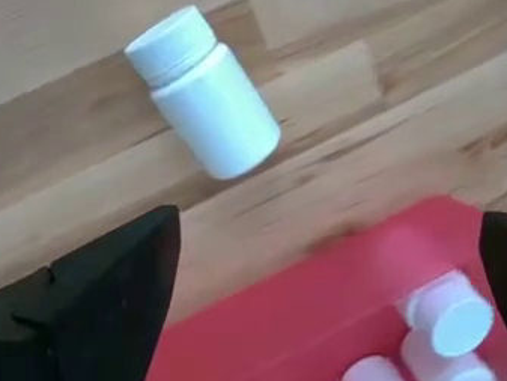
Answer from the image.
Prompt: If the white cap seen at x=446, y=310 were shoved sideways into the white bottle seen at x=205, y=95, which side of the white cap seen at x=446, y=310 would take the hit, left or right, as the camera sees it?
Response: Left

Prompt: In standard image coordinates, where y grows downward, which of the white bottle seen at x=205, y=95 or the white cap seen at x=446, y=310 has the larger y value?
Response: The white cap

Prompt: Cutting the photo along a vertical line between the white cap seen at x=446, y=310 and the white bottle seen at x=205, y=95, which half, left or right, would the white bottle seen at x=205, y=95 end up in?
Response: Left

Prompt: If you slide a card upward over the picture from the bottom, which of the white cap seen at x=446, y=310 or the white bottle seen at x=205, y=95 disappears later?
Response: The white bottle

